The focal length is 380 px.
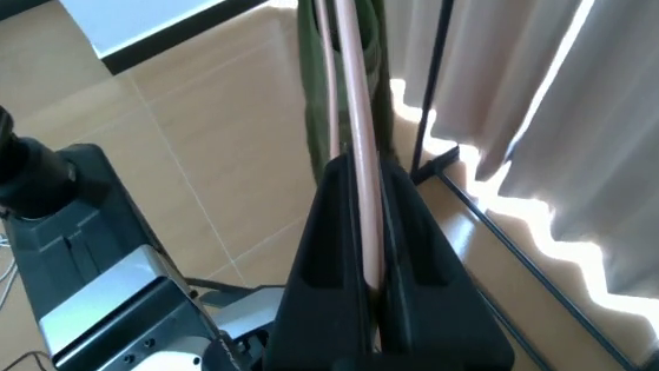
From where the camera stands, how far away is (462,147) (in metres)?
1.15

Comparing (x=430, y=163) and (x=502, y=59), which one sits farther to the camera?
(x=430, y=163)

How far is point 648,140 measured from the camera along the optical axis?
67.7cm

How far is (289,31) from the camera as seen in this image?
5.315 ft

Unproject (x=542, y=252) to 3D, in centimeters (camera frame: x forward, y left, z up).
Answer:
(101.2, -57.1, -18.0)

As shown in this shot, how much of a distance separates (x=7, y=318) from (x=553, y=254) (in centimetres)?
158.8

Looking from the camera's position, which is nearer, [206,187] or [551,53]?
[551,53]

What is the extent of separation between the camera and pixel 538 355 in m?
0.89

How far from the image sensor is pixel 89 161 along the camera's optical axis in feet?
1.68

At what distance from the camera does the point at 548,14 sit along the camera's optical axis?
68.3cm

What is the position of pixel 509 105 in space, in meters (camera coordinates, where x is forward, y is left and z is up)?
(0.900, -0.428, 0.191)

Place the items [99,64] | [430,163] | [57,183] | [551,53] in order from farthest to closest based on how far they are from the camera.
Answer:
[99,64] > [430,163] > [551,53] > [57,183]

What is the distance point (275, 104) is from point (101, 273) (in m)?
1.07

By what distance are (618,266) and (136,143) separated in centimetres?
158.0

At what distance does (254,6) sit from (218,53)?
30.7cm

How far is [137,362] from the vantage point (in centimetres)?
41.0

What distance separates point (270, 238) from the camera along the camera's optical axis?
3.862ft

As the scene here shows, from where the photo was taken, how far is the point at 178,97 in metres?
1.53

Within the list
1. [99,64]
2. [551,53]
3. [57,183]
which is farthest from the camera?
[99,64]

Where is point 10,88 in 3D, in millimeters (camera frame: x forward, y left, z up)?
(1723, 1442, 437)

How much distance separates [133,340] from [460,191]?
946mm

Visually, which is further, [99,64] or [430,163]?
[99,64]

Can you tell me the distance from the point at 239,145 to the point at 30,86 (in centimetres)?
112.0
